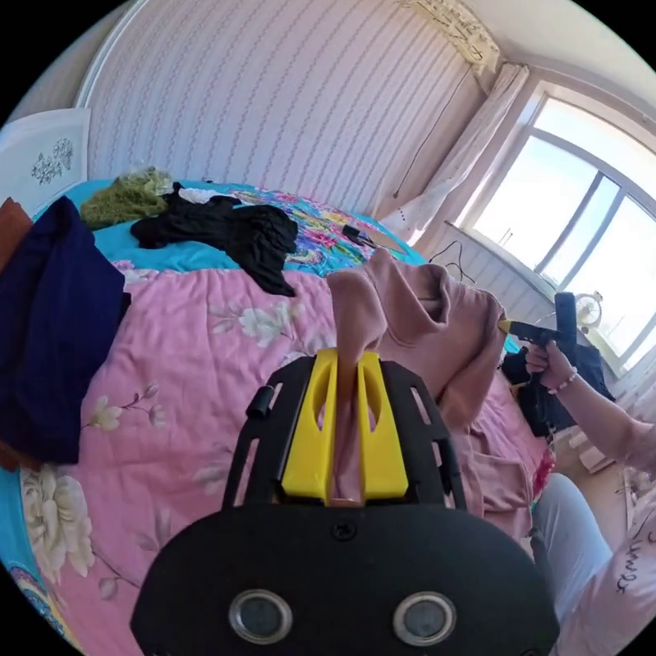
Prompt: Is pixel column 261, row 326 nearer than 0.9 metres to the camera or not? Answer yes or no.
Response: Yes

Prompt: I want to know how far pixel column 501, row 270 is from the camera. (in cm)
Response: 169.5 centimetres

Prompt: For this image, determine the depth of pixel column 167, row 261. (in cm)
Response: 56.7 centimetres

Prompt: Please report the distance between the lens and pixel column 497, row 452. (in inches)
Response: 17.6 inches

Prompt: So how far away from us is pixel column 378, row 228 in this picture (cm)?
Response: 185.6 centimetres

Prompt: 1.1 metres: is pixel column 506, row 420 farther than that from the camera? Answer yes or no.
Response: No

